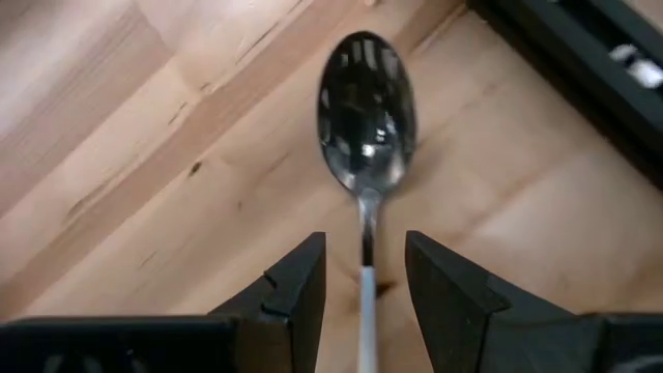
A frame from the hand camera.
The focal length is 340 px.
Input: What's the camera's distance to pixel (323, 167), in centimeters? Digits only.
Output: 13.1
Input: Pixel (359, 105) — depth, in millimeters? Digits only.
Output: 114
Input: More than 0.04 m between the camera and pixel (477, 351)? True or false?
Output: true
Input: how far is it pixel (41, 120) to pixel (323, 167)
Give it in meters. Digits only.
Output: 0.145
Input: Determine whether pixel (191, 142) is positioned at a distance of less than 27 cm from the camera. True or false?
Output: true
